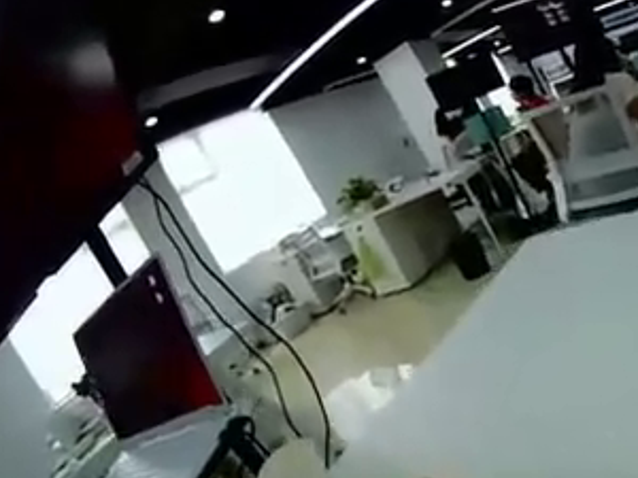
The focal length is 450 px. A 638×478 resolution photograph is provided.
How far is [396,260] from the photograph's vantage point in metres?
3.846

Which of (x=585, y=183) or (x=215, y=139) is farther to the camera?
(x=215, y=139)

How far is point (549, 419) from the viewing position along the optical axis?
0.374 metres

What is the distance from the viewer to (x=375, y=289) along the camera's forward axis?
4140 mm

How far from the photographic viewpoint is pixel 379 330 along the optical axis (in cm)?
336.9

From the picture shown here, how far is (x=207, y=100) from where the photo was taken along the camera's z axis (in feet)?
17.099

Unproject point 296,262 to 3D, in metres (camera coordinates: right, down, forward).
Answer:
(-0.232, 0.239, 4.677)

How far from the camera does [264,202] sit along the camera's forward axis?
538.7 cm

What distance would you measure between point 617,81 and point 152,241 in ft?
13.998

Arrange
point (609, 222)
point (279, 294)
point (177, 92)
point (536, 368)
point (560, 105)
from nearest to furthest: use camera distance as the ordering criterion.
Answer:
point (536, 368) → point (609, 222) → point (560, 105) → point (177, 92) → point (279, 294)

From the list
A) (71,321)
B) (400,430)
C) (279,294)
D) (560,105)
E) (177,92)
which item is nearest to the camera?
(400,430)

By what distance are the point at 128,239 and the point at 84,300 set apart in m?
0.794

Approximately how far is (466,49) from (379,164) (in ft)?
7.456

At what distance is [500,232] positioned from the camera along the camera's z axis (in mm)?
3942

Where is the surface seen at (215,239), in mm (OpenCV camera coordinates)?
(-1149, -30, 4938)

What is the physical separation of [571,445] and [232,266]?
476.8 centimetres

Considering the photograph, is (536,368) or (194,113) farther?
(194,113)

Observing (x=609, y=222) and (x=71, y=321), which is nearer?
(x=609, y=222)

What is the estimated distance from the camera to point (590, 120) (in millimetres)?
1625

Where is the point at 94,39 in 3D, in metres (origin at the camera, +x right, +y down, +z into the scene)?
(-0.266, -0.242, 0.440)

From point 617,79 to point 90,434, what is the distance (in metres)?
2.734

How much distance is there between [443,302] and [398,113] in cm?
435.4

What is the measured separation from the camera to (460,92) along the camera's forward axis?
3557mm
